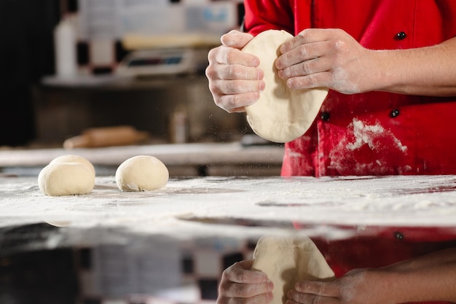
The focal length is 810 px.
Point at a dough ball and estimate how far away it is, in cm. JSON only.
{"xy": [277, 97], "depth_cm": 159.0}
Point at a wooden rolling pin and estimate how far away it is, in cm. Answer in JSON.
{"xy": [106, 137], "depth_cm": 276.1}
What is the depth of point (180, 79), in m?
2.943
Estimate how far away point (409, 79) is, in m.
1.461
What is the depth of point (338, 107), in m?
1.612
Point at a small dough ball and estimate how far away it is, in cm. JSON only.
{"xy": [65, 179], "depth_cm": 142.4}
